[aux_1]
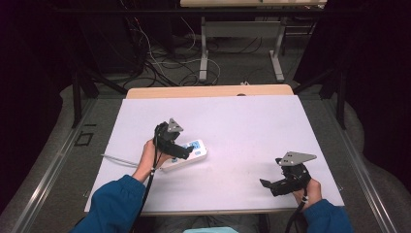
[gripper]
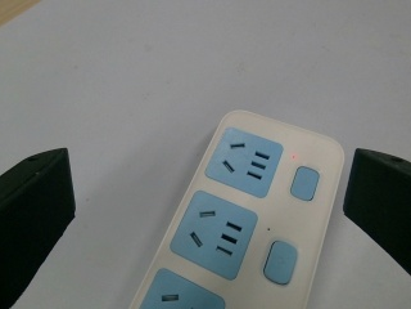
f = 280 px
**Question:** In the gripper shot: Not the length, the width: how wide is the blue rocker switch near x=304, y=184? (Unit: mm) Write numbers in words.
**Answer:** Twelve millimetres

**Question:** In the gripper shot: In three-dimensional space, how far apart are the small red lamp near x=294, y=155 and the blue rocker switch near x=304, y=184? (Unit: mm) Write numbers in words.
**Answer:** Seventeen millimetres

